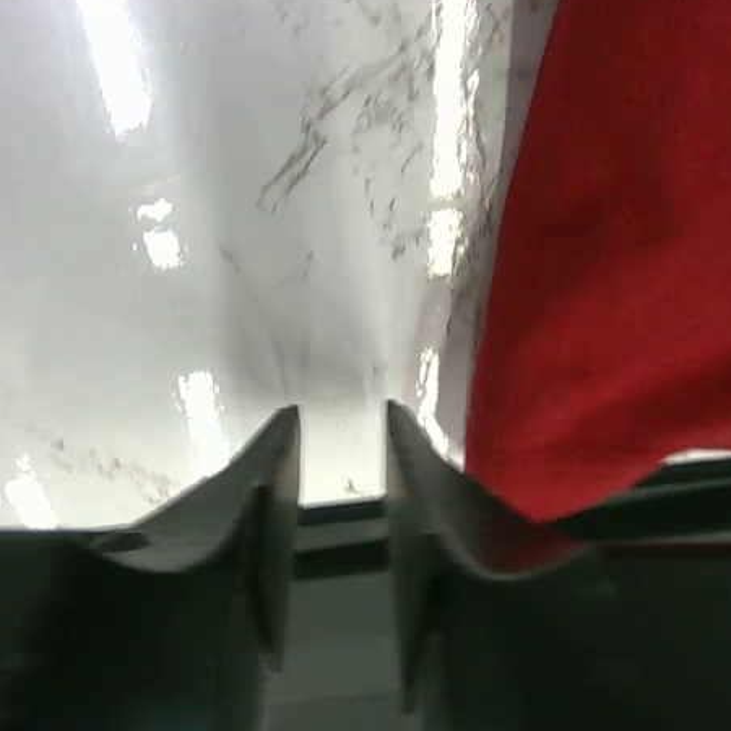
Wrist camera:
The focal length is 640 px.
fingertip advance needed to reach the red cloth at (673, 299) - 7 mm
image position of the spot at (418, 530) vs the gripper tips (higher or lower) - lower
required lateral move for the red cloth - right
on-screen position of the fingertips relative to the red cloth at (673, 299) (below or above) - below
